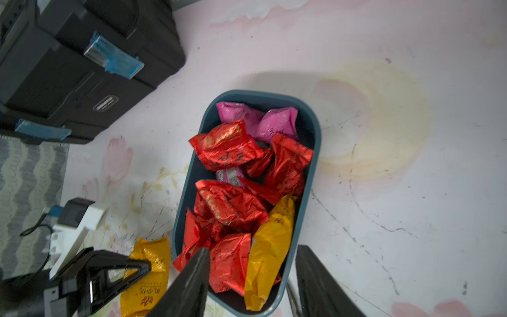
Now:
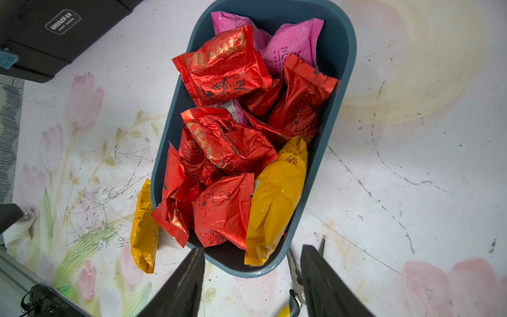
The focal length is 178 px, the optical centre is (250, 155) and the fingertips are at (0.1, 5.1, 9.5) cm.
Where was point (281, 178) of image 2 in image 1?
[271, 237]
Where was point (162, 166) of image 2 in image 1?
[181, 226]
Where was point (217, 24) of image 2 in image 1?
[221, 111]
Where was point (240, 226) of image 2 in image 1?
[241, 277]
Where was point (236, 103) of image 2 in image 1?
[237, 169]
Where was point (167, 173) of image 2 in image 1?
[186, 233]
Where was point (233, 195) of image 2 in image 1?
[235, 252]
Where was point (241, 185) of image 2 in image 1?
[241, 244]
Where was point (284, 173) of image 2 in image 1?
[273, 232]
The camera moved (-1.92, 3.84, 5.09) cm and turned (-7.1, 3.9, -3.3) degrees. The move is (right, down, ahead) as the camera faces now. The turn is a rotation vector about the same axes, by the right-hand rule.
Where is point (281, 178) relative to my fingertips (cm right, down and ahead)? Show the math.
Same point in image 1: (271, 237)
Lens distortion: small, but non-square pixels can throw off triangulation
Estimated depth ≈ 13.6 cm
Right of the camera ≈ 2.4 cm
Down from the camera ≈ 1.6 cm
From the fingertips = (right, down, depth) - fingertips = (2.4, 1.6, 13.6) - (0.1, 5.1, 9.5) = (2.3, -3.5, 4.1) cm
Would the fingertips close on that exact spot? no
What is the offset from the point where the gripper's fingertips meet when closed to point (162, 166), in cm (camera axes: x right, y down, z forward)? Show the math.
Same point in image 1: (181, 226)
Lens distortion: small, but non-square pixels can throw off triangulation
Estimated depth ≈ 20.6 cm
Right of the camera = (x - centre x) * depth / focal length = (162 - 250) * 20.6 / 178 = -10.2 cm
Down from the camera = (y - centre y) * depth / focal length = (166 - 155) * 20.6 / 178 = 1.3 cm
From the fingertips = (right, down, depth) - fingertips = (-10.2, 1.3, 20.6) - (0.1, 5.1, 9.5) = (-10.3, -3.8, 11.1) cm
Would the fingertips close on that exact spot? no
